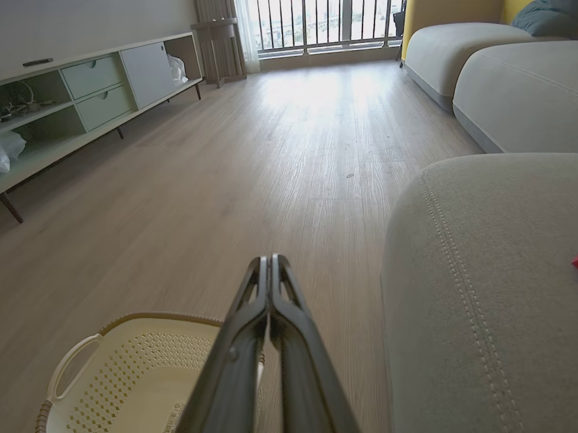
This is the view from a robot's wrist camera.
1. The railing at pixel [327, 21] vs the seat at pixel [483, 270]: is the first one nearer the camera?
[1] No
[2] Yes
[1]
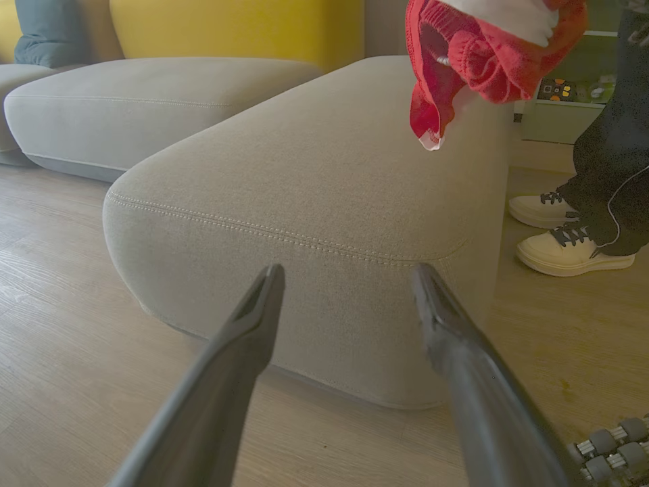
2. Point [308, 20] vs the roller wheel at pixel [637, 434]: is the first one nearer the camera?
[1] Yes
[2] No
[2]
